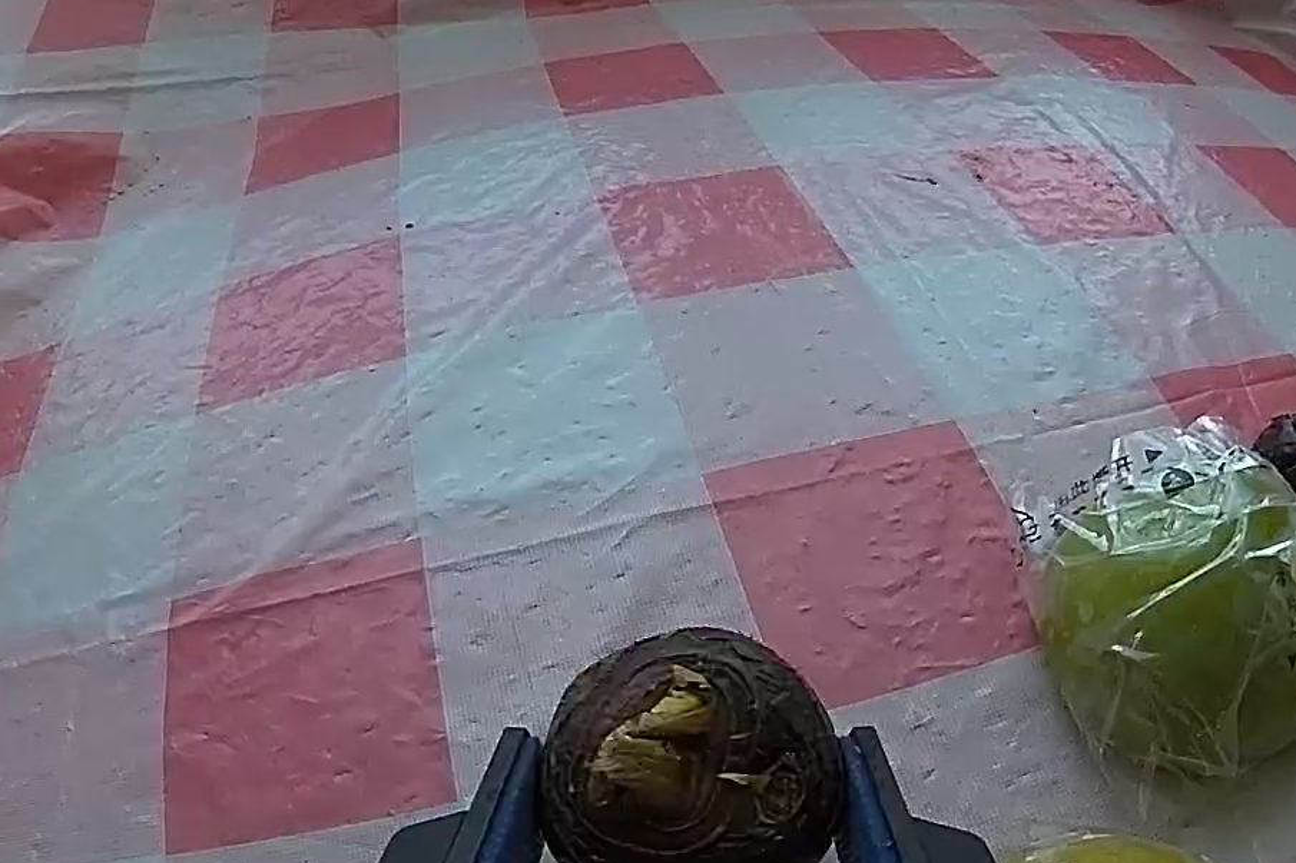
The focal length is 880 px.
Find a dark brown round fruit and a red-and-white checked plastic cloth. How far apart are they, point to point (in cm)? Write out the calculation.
Dark brown round fruit: pixel (690, 786), depth ≈ 10.5 cm
Red-and-white checked plastic cloth: pixel (428, 205), depth ≈ 24.3 cm
Offset in the image plane ≈ 15.2 cm
Depth offset = 24.3 - 10.5 = 13.8 cm
Distance = √(offset in the image plane² + depth offset²) = √(15.2² + 13.8²) = 20.5 cm
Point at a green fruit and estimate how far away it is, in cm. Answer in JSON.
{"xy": [1185, 611], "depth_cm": 12.2}
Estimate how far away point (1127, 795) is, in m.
0.133
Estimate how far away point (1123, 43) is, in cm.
34.0
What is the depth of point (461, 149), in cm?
26.3
